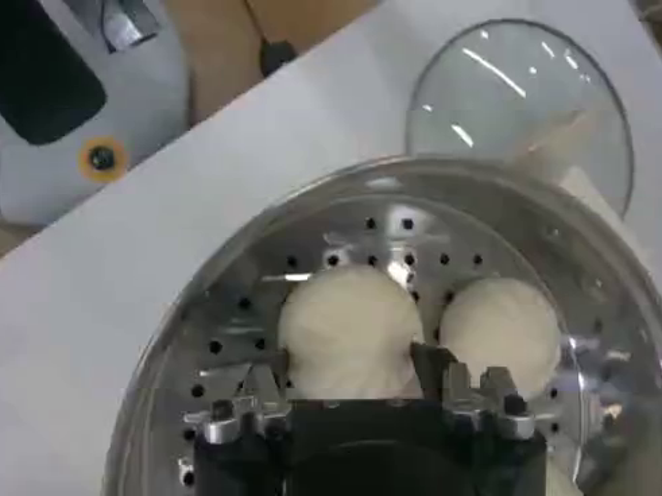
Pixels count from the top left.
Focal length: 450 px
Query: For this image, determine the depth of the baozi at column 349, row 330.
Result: About 21.1cm from the camera.
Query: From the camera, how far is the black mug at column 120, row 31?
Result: This photo doesn't show any black mug.
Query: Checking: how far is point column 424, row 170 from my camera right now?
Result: It's about 21.0cm away.
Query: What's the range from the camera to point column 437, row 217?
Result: The camera is 28.2cm from point column 437, row 217.
